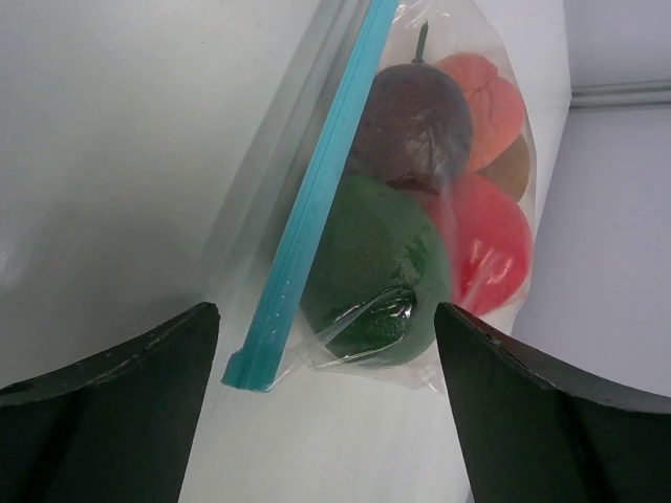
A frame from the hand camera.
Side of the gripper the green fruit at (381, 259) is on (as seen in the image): right
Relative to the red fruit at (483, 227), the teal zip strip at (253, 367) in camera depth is closer.
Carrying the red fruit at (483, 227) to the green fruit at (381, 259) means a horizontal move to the left in the frame.
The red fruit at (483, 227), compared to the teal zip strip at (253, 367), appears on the right side in the image.
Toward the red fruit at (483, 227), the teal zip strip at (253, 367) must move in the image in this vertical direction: up.
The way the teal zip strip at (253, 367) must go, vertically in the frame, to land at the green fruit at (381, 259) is up.
